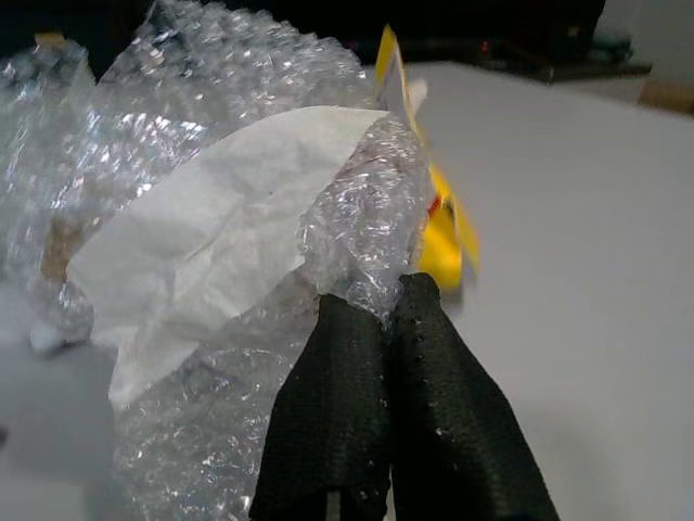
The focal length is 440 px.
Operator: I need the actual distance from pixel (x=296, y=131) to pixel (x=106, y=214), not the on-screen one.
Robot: about 6.3 cm
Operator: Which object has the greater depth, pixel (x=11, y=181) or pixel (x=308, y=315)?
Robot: pixel (x=11, y=181)
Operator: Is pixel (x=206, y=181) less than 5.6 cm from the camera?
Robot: no
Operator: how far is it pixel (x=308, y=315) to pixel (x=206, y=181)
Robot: about 4.8 cm
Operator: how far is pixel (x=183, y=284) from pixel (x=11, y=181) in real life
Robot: about 7.3 cm
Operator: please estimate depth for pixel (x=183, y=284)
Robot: about 11.2 cm
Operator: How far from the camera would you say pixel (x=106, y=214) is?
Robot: about 12.9 cm
